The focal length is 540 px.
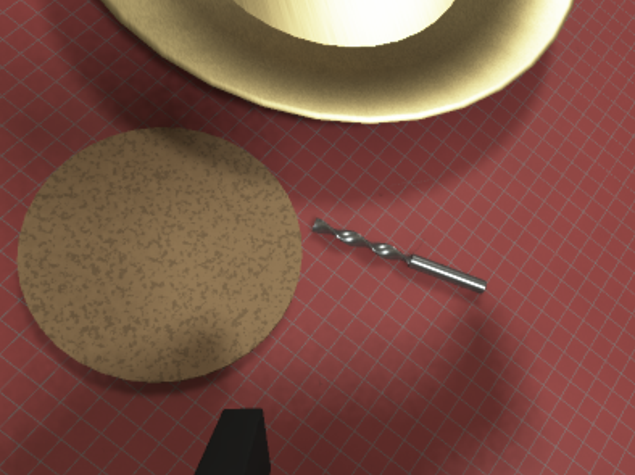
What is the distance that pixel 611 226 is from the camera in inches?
9.01

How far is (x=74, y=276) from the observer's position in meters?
0.199

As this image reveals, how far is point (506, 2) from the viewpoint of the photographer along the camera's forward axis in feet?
0.808

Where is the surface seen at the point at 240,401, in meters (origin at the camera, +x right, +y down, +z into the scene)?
(-0.027, 0.059, 0.193)

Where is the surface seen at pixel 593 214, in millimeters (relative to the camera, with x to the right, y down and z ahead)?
(124, -10, 230)

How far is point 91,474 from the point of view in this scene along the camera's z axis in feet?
0.599

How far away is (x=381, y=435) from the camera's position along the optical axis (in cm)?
19.3

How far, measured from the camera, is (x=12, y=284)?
7.91 inches

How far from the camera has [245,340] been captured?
0.196m

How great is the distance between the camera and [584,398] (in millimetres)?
203

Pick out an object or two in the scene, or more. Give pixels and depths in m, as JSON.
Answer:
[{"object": "coaster", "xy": [160, 255], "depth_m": 0.204}]
